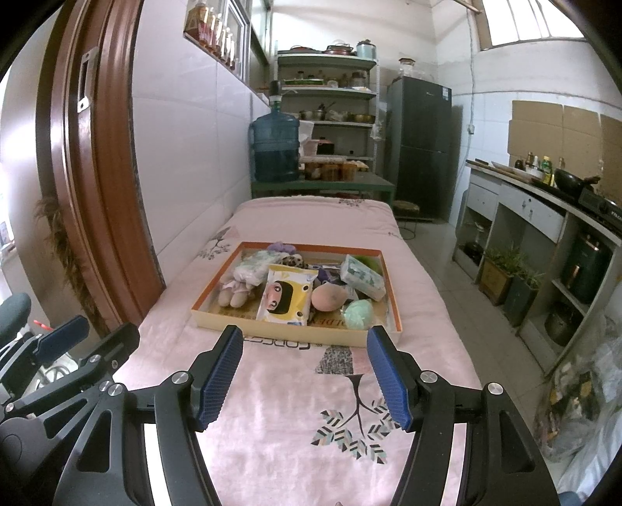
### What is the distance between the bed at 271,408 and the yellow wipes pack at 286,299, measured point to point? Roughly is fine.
~16 centimetres

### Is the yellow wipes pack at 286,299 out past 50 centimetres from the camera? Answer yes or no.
No

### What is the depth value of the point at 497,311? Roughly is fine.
~109 centimetres

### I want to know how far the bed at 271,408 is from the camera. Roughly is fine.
~23 centimetres

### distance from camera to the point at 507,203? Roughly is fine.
~96 centimetres

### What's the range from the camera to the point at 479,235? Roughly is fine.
~137 centimetres

